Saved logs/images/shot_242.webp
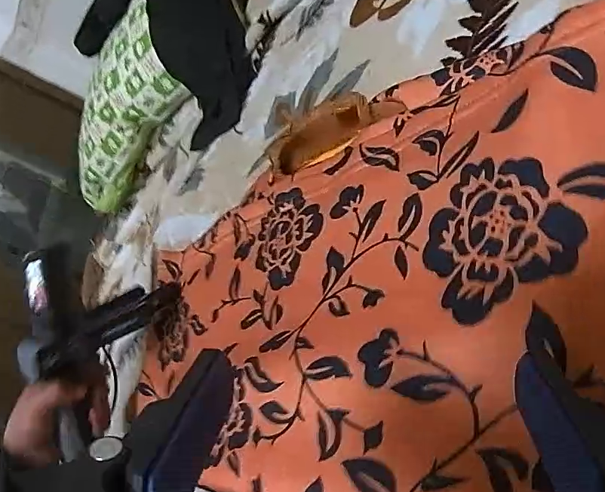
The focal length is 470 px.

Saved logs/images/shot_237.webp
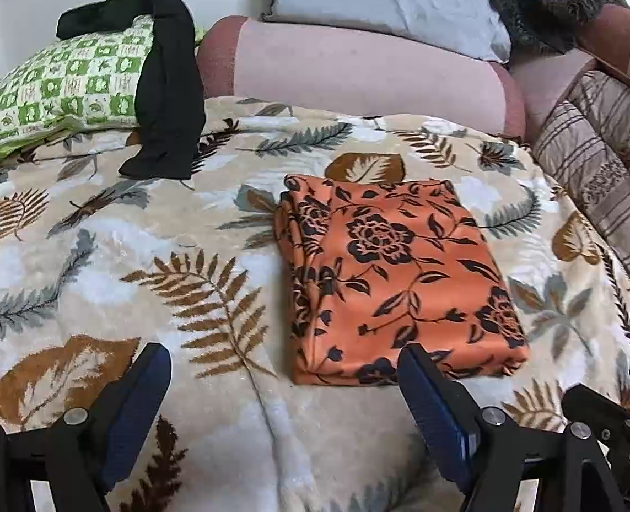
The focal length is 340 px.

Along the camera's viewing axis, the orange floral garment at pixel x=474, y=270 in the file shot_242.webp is 17.9 cm out.
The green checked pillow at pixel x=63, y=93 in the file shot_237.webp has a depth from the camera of 40.3 cm.
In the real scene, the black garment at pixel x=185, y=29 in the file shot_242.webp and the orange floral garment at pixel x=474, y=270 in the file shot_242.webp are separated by 60.0 cm, point to point.
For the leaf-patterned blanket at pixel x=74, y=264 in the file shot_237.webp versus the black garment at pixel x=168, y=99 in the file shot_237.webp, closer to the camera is the leaf-patterned blanket.
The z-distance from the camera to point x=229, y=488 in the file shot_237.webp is 19.1 cm.
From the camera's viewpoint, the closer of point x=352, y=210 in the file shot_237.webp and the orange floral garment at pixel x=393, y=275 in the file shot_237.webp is the orange floral garment at pixel x=393, y=275 in the file shot_237.webp.
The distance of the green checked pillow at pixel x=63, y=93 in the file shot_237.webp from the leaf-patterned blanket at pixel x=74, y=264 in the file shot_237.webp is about 35.2 cm.
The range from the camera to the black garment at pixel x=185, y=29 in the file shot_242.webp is 61.7 cm.
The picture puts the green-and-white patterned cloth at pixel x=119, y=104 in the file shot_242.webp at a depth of 71.8 cm.
